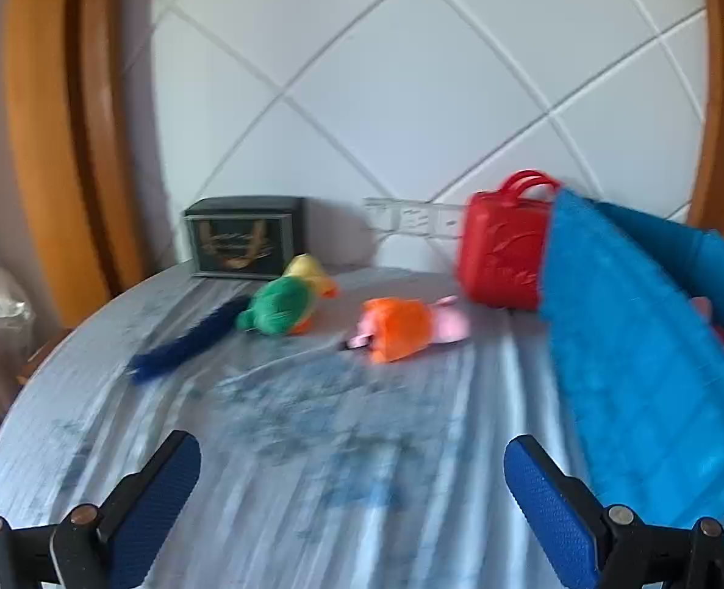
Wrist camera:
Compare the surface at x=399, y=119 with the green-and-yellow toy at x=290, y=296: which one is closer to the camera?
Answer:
the green-and-yellow toy at x=290, y=296
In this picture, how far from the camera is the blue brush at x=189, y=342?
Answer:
63.2 centimetres
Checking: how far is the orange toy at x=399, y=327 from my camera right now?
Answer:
60.3 centimetres
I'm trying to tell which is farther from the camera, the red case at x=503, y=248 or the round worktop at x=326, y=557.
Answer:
the red case
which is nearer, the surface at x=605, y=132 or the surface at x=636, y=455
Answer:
the surface at x=636, y=455
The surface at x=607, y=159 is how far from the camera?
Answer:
71.6 centimetres
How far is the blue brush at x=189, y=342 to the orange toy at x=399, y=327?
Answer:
38.0 centimetres
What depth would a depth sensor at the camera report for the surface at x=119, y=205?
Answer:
80.9 centimetres
